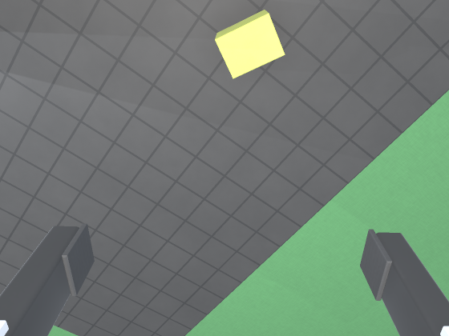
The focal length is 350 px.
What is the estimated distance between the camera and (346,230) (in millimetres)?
1496

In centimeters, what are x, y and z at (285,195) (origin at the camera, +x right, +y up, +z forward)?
(8.9, -4.1, 50.9)

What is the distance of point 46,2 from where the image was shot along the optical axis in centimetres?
39.5

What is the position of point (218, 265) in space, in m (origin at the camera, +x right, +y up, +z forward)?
(-0.010, -0.162, 0.577)

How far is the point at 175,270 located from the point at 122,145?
234 mm

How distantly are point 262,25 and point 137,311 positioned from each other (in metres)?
0.530

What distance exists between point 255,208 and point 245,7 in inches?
10.92

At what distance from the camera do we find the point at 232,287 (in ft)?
1.968

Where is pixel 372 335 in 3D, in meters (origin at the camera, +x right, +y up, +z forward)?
(0.780, -0.885, 1.817)

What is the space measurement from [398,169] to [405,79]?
103.8 centimetres

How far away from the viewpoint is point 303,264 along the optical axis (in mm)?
1595

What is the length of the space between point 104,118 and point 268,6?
24.8cm

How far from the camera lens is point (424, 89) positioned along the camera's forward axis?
429 mm

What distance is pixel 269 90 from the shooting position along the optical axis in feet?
1.430

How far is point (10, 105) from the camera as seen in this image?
0.454m

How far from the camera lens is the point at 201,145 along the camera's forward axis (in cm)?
47.4

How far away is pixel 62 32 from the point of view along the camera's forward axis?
1.345ft

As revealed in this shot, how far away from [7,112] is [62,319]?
394mm
